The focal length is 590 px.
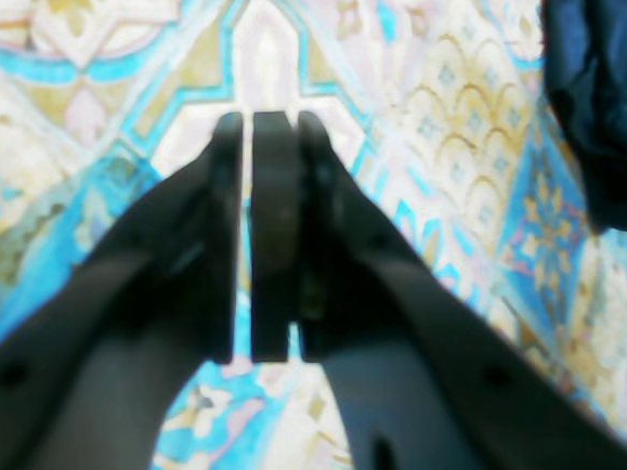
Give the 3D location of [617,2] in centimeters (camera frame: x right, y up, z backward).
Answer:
(15.5, 11.9, -30.3)

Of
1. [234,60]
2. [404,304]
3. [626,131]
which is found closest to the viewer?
[404,304]

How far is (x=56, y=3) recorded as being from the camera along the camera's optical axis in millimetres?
125

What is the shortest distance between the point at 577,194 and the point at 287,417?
23.1 cm

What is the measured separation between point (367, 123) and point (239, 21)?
61 millimetres

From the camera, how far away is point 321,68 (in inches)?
7.35

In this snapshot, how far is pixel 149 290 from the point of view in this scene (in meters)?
0.079

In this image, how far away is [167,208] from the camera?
8.9 cm

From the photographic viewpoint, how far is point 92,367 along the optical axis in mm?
66

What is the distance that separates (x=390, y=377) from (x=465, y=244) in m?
0.181

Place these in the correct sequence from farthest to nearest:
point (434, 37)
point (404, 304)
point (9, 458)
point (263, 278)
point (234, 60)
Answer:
point (434, 37)
point (234, 60)
point (263, 278)
point (404, 304)
point (9, 458)

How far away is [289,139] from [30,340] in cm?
5.6

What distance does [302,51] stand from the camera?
18.1 centimetres

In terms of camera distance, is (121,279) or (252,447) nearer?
(121,279)

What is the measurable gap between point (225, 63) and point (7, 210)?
71 millimetres

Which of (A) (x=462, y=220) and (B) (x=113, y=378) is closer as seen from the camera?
(B) (x=113, y=378)

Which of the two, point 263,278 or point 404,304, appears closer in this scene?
point 404,304

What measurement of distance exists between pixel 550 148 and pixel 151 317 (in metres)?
0.274

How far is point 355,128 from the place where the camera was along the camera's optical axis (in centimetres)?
19.9

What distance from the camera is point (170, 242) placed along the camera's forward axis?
0.084m

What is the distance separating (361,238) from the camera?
87mm

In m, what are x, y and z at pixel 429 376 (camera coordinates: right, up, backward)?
(0.012, -0.015, -0.066)

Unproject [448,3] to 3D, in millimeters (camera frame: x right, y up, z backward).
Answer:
(56, 96, -242)
